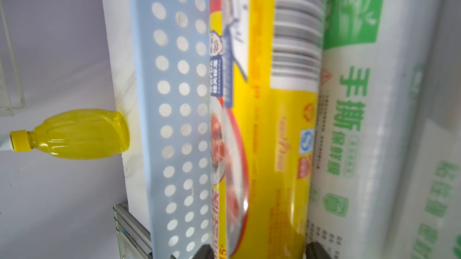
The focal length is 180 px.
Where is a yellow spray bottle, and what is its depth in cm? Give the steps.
Location: (79, 134)
Endpoints: (64, 112), (65, 158)
Apparent size = sqrt((65 - 64)^2 + (158 - 112)^2) = 46 px
True size: about 7.4 cm
Depth = focal length * true size / apparent size = 180 * 7.4 / 46 = 29.0 cm
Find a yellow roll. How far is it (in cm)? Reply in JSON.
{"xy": [277, 173], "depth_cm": 7.6}
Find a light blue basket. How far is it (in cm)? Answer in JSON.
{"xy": [175, 102], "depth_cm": 14.3}
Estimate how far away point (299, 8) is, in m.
0.068
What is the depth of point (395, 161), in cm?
7.8
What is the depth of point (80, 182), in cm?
43.2
